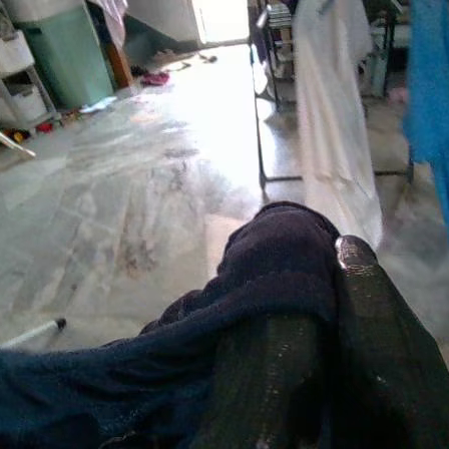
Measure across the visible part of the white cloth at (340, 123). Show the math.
Real span ≈ 15.0 cm
Edges: (299, 126), (364, 122)
Apparent span = √((364 − 299)² + (126 − 122)²) = 65 px
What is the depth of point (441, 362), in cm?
6.2
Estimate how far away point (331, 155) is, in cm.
94.0
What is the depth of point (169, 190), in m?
1.613
